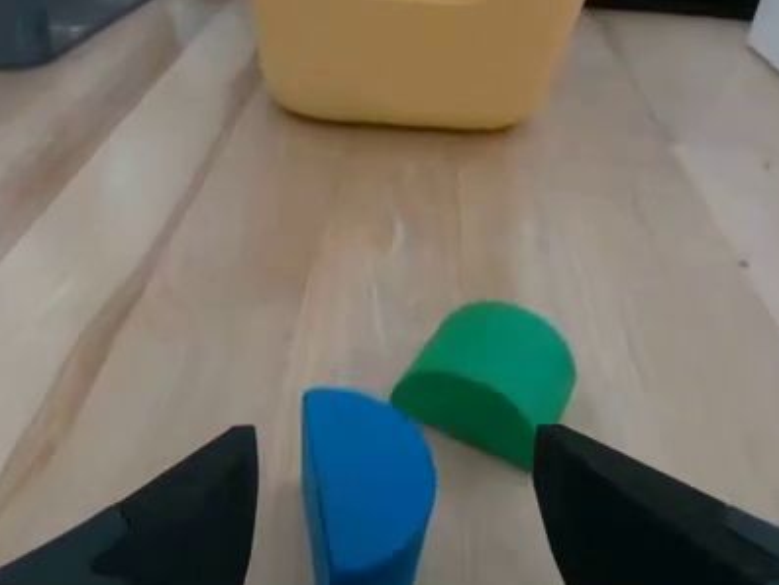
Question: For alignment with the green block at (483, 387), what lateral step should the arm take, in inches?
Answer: 0.9 inches to the right

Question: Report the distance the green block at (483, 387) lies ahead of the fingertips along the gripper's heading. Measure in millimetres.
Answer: approximately 30 millimetres

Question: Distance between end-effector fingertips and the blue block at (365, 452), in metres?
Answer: approximately 0.005 metres

